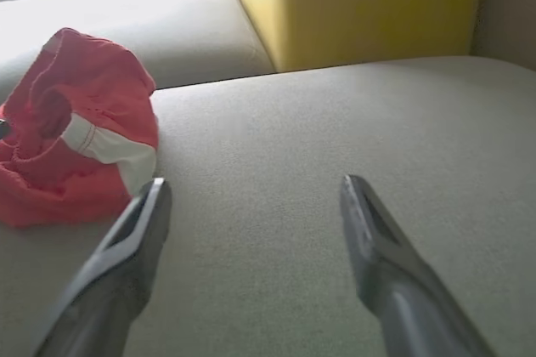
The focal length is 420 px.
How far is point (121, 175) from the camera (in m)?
0.29
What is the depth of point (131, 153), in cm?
29.5
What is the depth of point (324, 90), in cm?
44.9
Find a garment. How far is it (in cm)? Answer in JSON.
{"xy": [71, 163], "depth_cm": 29.0}
